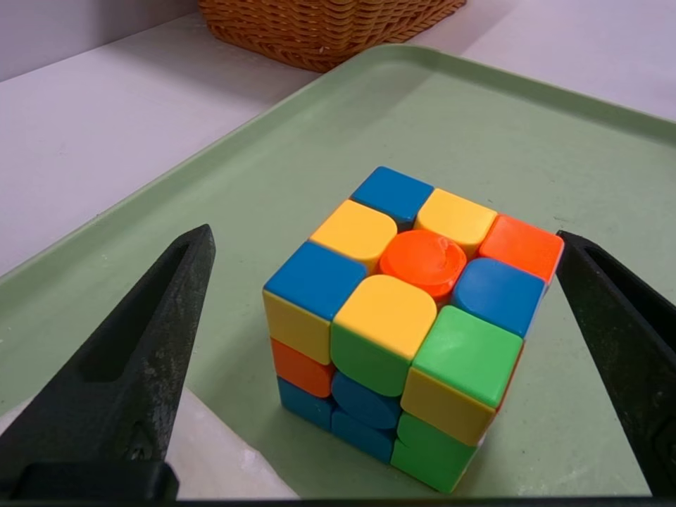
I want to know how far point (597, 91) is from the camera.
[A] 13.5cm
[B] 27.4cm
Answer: [B] 27.4cm
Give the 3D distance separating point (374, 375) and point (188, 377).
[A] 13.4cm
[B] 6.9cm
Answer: [B] 6.9cm
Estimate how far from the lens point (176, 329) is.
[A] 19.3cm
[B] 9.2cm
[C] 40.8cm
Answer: [B] 9.2cm
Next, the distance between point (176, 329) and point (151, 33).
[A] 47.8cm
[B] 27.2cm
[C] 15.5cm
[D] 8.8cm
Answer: [B] 27.2cm
